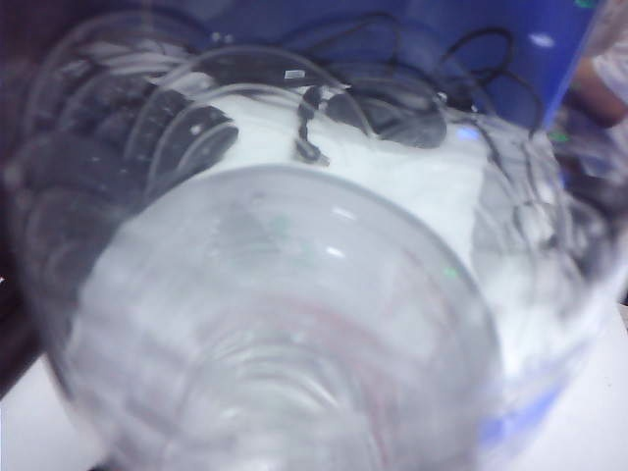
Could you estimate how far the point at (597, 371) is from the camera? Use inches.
11.3 in

